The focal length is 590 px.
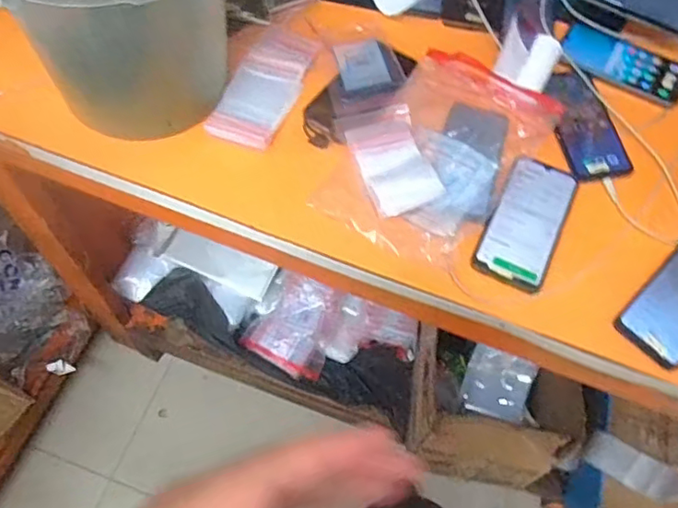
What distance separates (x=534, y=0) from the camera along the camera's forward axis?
812mm

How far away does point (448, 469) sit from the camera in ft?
3.553

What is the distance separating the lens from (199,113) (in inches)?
27.54

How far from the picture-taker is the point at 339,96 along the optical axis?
2.415 feet

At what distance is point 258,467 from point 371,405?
108.3 centimetres

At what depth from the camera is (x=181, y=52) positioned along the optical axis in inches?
24.44

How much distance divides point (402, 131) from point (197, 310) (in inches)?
29.18

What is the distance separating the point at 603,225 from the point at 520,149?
0.132m

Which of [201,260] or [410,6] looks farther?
[201,260]

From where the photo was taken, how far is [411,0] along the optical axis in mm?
830

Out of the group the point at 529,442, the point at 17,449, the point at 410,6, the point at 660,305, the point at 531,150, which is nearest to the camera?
the point at 660,305

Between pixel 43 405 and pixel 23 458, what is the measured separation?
0.388ft

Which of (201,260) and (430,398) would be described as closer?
(430,398)

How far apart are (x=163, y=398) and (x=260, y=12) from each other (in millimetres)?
897

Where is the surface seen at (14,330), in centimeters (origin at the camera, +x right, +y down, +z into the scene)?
(-61.7, 14.6, 112.3)

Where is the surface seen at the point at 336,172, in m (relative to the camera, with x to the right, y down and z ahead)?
(-0.003, -0.095, 0.686)

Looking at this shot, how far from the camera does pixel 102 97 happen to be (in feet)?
2.123

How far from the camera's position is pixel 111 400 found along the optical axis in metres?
1.315

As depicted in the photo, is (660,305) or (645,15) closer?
(660,305)

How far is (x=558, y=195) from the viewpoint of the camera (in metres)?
0.686

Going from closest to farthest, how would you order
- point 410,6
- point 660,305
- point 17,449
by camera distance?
point 660,305, point 410,6, point 17,449

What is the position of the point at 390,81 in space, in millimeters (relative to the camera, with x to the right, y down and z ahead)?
(65, -218, 747)

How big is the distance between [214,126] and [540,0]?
0.479m
